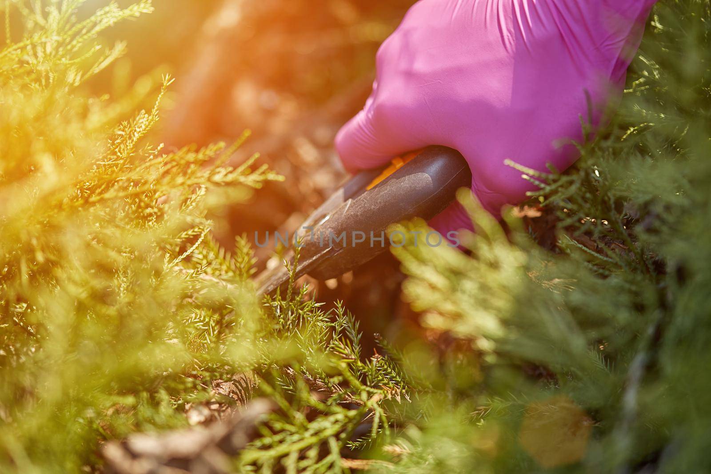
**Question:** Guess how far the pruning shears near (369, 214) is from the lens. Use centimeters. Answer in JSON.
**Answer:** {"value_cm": 20.9}

